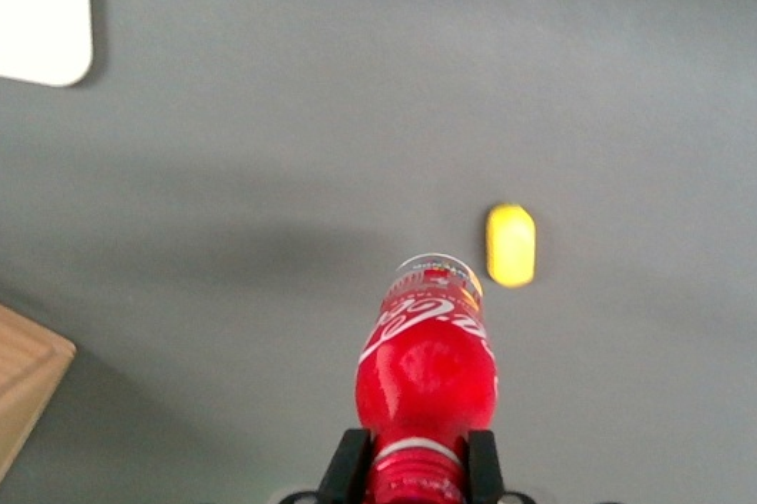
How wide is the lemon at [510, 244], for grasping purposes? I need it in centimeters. 4.8 cm.
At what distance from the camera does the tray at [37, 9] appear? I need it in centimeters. 46.7 cm.
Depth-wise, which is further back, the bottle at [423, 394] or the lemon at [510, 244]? The lemon.
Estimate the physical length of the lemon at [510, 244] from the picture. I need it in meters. 0.083 m.
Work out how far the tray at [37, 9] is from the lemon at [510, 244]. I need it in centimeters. 46.0 cm.
